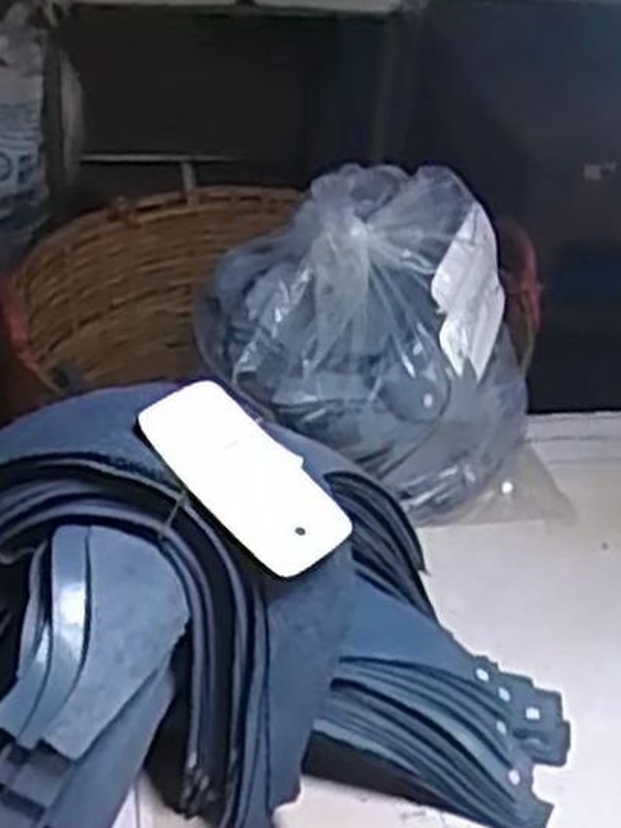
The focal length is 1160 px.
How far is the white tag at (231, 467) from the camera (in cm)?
53.1
